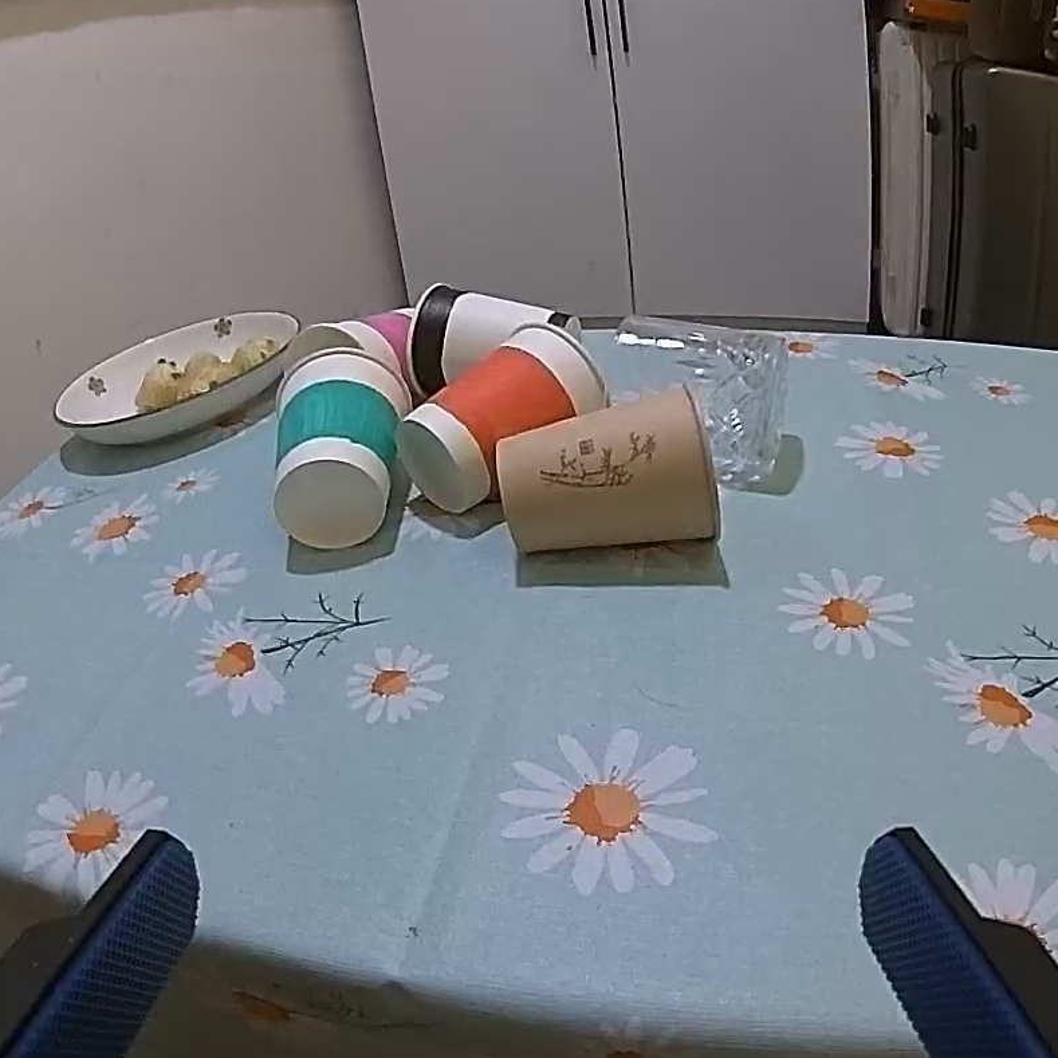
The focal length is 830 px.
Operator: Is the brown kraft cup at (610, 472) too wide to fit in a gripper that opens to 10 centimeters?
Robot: nope
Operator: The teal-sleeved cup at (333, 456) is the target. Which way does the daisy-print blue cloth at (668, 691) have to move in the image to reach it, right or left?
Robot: left
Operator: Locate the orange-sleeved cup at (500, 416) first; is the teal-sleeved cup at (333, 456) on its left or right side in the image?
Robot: left
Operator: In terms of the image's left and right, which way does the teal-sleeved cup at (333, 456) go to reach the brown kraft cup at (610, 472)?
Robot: right
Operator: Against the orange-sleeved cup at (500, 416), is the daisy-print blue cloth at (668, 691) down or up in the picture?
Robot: down
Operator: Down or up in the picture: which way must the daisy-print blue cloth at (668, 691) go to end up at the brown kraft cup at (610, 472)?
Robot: up
